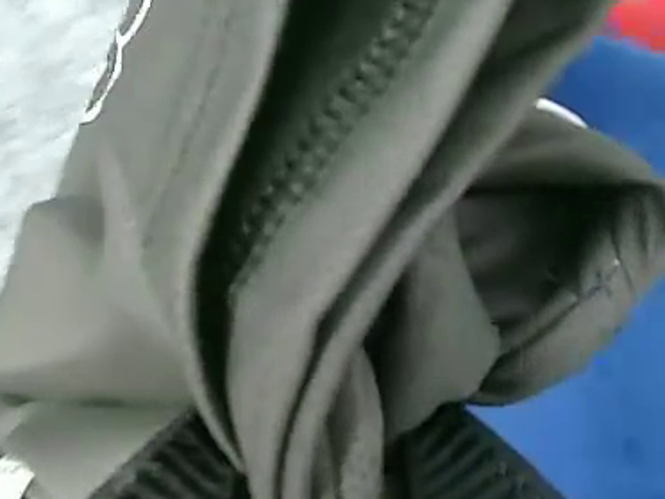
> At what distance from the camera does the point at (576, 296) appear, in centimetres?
It's roughly 12.7 cm from the lens.
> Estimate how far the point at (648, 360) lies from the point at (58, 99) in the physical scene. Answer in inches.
Around 7.7 in, point to point.
